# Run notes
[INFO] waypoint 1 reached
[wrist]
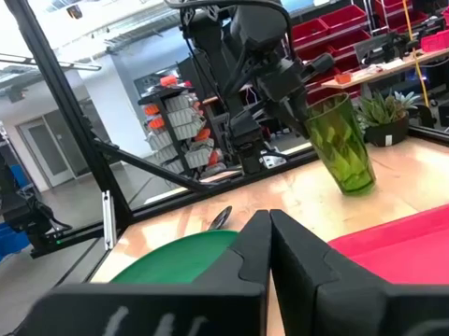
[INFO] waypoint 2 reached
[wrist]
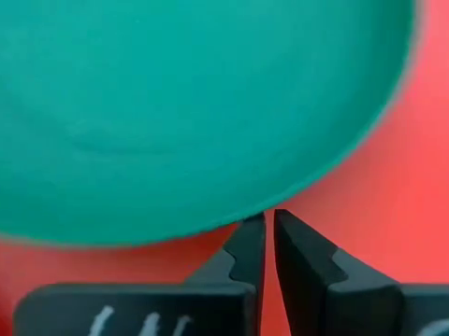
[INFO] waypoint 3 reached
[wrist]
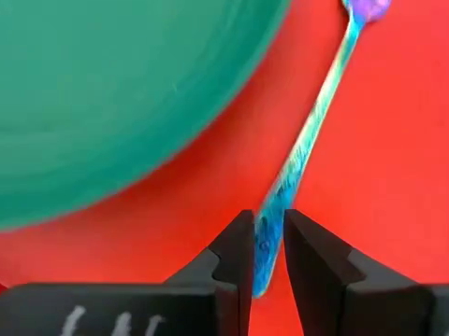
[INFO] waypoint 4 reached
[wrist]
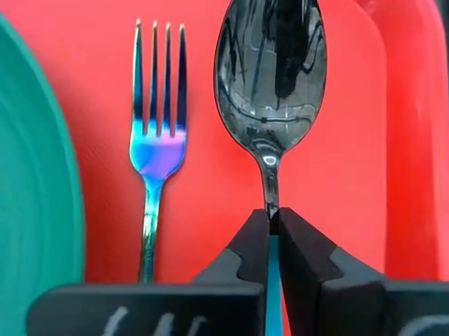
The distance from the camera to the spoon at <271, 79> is 11 cm.
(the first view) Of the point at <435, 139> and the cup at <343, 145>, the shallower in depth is the cup at <343, 145>.
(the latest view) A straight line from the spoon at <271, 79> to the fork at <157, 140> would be 6 cm long.
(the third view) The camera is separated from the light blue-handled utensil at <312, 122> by 14 cm.
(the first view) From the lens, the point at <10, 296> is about 255 cm away.
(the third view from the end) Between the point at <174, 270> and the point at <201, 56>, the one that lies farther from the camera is the point at <201, 56>.
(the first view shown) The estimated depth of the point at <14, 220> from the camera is 76 cm.
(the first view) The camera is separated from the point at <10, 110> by 474 cm.
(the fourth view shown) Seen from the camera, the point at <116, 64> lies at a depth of 15 cm.
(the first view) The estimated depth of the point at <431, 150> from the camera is 56 cm.
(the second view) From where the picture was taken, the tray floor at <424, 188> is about 15 cm away.
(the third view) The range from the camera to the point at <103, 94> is 14 cm.
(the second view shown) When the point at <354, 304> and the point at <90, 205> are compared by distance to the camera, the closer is the point at <354, 304>.
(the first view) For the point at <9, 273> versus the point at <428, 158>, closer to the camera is the point at <428, 158>.
